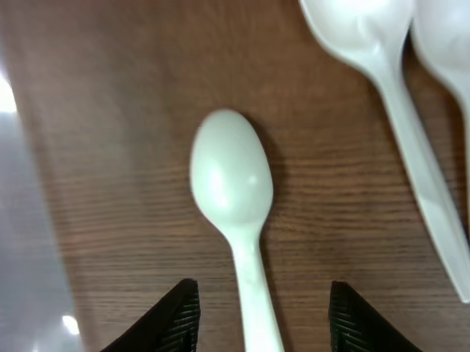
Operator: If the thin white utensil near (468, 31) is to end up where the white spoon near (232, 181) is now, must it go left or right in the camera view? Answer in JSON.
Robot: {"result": "left"}
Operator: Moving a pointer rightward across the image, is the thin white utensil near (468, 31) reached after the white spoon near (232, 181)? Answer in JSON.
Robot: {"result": "yes"}
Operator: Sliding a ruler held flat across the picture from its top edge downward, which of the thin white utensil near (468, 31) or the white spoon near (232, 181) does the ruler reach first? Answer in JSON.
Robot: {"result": "the thin white utensil"}
